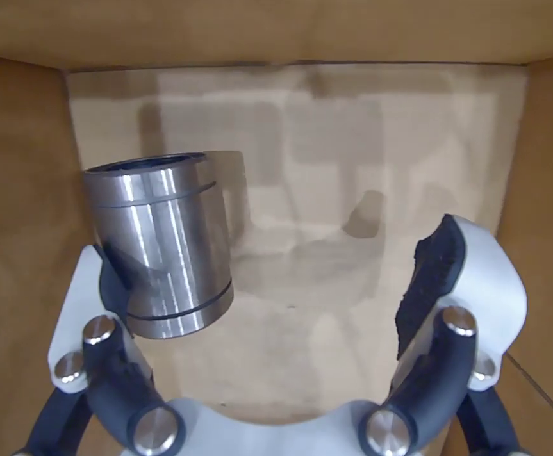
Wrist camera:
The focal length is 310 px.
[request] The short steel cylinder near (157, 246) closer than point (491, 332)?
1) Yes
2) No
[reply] 2)
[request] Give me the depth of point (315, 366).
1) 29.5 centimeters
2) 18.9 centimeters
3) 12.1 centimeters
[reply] 2)
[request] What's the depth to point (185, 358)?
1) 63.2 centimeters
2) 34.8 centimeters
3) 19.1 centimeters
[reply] 3)
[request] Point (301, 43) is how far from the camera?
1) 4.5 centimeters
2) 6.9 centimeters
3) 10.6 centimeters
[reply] 3)
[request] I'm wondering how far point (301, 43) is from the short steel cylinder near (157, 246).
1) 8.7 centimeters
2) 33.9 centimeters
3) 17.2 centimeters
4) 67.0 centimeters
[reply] 1)
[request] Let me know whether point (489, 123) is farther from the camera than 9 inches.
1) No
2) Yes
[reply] 1)
